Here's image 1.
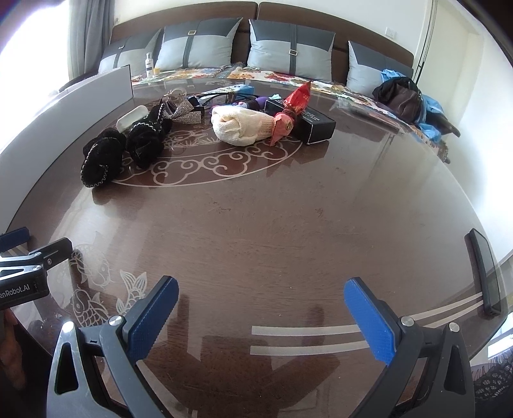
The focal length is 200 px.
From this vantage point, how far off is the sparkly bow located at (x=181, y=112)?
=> 24.5 cm
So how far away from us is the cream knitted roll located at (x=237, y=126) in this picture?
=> 19.5 cm
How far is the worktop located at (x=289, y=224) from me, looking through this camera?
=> 16.6 cm
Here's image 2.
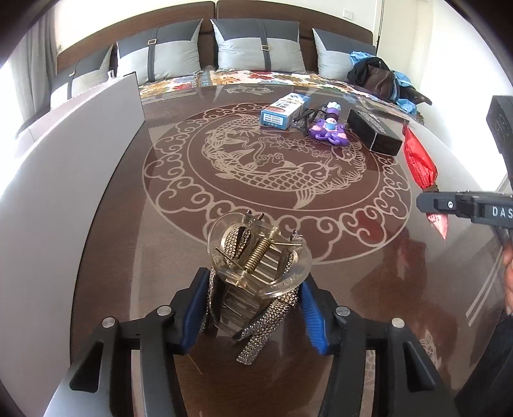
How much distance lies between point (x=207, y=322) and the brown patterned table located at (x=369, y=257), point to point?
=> 13.2 cm
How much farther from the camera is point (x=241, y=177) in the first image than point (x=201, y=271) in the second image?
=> 8.9 cm
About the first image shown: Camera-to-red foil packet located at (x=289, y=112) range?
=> 22.6 cm
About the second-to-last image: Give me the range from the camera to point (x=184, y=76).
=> 76.7 cm
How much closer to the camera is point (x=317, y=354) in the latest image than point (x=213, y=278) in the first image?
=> 3.2 cm
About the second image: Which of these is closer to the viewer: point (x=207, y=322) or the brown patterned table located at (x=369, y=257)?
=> point (x=207, y=322)
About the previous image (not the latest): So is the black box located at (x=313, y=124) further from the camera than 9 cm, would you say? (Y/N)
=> Y
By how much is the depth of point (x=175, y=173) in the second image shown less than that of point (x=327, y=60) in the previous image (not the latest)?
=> 73.6 cm
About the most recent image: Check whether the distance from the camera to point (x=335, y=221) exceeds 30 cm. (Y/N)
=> N
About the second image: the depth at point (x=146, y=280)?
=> 12.3 cm
